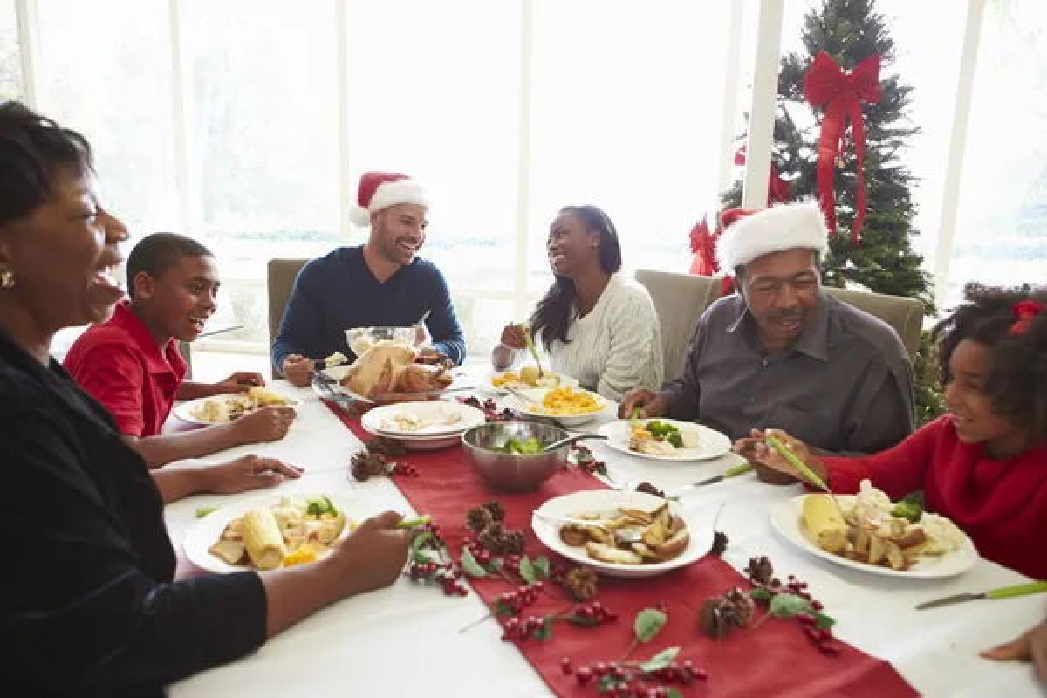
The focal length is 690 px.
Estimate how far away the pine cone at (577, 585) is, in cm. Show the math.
Edge pixels: (561, 583), (597, 583)
Actual span ≈ 5.6 cm
Span in pixels = 597 - 561 = 36 px
Distance from the camera = focal length · actual span / span in pixels = 690 · 5.6 / 36 = 107.3 cm
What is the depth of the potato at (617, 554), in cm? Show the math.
Edge pixels: (585, 548), (642, 561)
Actual span ≈ 9.7 cm
Span in pixels = √((642 - 585)² + (561 - 548)²) = 58 px
Distance from the camera = focal length · actual span / span in pixels = 690 · 9.7 / 58 = 115.4 cm
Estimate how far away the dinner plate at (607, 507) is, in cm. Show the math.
Edge pixels: (532, 514), (711, 550)
Actual span ≈ 33.4 cm
Span in pixels = √((711 - 532)² + (550 - 514)²) = 183 px
Distance from the camera = focal length · actual span / span in pixels = 690 · 33.4 / 183 = 125.9 cm
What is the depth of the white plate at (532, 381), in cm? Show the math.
Edge pixels: (485, 388), (575, 380)
Actual span ≈ 31.7 cm
Span in pixels = √((575 - 485)² + (388 - 380)²) = 90 px
Distance from the camera = focal length · actual span / span in pixels = 690 · 31.7 / 90 = 243.0 cm
